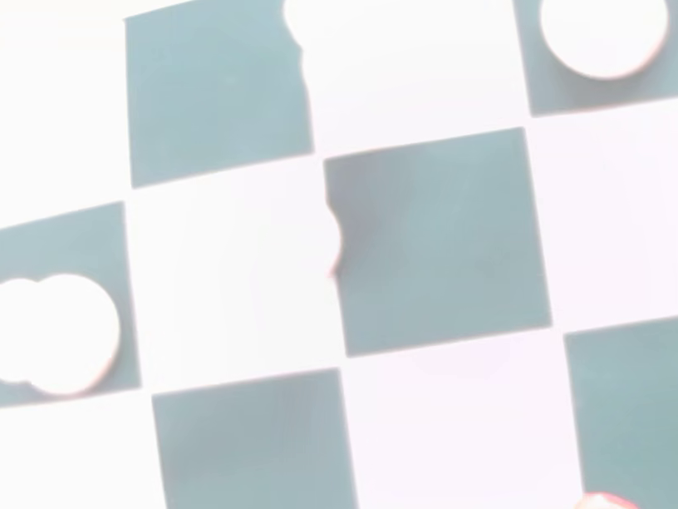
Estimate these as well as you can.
What depth does the camera see the spot at (676, 26) at? Reply in plain English. The spot at (676, 26) sits 18 centimeters from the camera.
How far off is the spot at (471, 46) from whoever took this picture? Reply in plain English. The camera depth at the spot at (471, 46) is 18 centimeters.
What's the camera's distance to the spot at (175, 304)? Reply in plain English. The camera depth at the spot at (175, 304) is 19 centimeters.
What's the distance to the spot at (375, 86) from the camera position? Reply in plain English. The spot at (375, 86) has a depth from the camera of 18 centimeters.
How far away does the spot at (550, 375) sit from the point where this was shot? Reply in plain English. The z-distance from the camera to the spot at (550, 375) is 17 centimeters.
what is distance of the spot at (474, 259) to the camera
Reply in plain English. Along the camera's viewing axis, the spot at (474, 259) is 18 centimeters out.
Distance of the spot at (175, 304) relative to the spot at (550, 375)? Reply in plain English. The vector from the spot at (550, 375) to the spot at (175, 304) has a length of 7 centimeters.
Is the spot at (443, 468) less than 30 centimeters away from where the picture was taken? (yes/no) Yes
